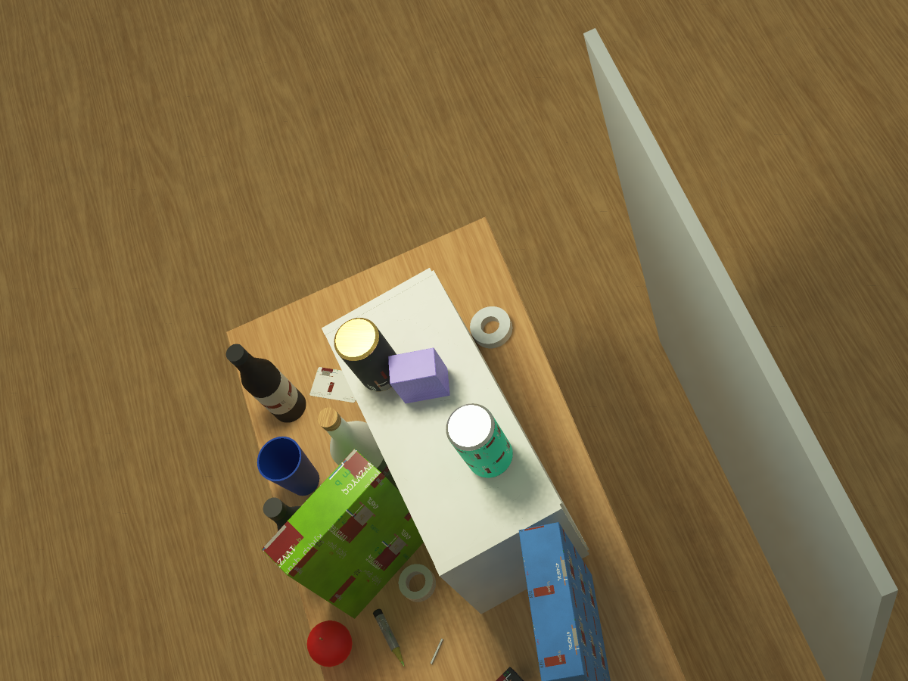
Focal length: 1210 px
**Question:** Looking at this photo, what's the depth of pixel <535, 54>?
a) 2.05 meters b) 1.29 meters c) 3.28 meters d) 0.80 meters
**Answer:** c

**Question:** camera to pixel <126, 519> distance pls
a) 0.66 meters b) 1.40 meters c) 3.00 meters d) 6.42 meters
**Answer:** c

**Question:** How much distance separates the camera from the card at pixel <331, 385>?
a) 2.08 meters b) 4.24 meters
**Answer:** a

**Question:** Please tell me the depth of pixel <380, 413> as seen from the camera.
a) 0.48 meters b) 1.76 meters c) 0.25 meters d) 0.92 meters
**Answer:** b

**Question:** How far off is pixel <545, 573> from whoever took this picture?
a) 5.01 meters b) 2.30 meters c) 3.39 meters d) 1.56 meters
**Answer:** d

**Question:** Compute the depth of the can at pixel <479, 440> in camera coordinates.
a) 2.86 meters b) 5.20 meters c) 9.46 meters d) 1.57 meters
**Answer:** d

